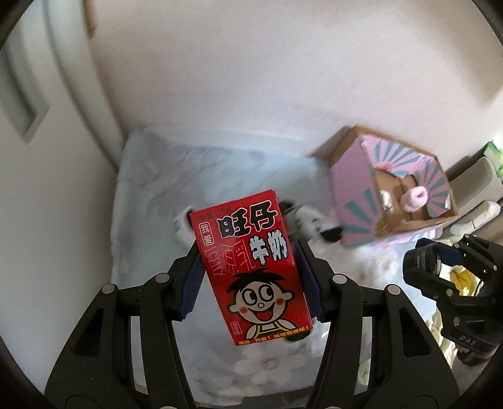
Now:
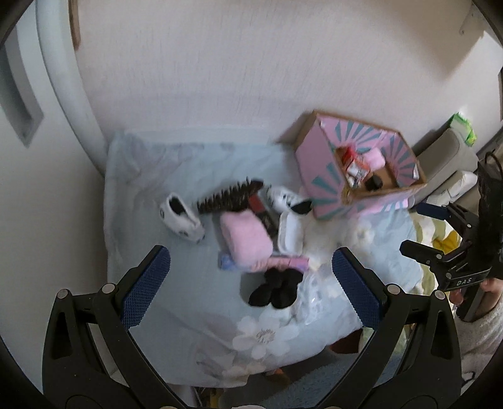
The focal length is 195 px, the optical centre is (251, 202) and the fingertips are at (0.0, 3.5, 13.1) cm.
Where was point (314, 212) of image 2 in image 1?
[343, 239]
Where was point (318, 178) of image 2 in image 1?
[352, 203]
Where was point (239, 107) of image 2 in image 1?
[274, 113]
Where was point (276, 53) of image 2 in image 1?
[322, 55]
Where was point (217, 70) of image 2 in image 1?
[252, 68]
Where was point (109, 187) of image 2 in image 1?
[121, 190]
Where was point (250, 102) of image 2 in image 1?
[287, 108]
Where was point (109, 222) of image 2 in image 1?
[117, 229]
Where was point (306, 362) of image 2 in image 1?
[305, 391]
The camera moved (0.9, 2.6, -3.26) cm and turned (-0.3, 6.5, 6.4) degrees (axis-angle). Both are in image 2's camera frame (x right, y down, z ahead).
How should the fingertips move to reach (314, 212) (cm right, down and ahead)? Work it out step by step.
In image 1: (343, 239)
Lens distortion: too large to triangulate
Depth ≈ 34.5 cm
Right of the camera ≈ 11.6 cm
Down from the camera ≈ 1.8 cm
From the fingertips = (right, down, depth) − fingertips = (11.6, 1.8, 34.5) − (0.0, 3.5, 13.1) = (11.6, -1.7, 21.4) cm
If I closed now, would that point be between the fingertips? no
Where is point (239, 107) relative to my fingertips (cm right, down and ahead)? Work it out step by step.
In image 1: (274, 113)
Lens distortion: small
Corrected for the turn = (274, 113) rotated by (0.3, -6.5, -6.4) degrees = (242, 111)
Parallax in y = 111 − 107 = 4 px, too small to triangulate
Depth ≈ 30.8 cm
Right of the camera ≈ -2.1 cm
Down from the camera ≈ -16.4 cm
From the fingertips = (right, down, depth) − fingertips = (-2.1, -16.4, 30.8) − (0.0, 3.5, 13.1) = (-2.1, -19.9, 17.7) cm
If I closed now, would that point be between the fingertips? no
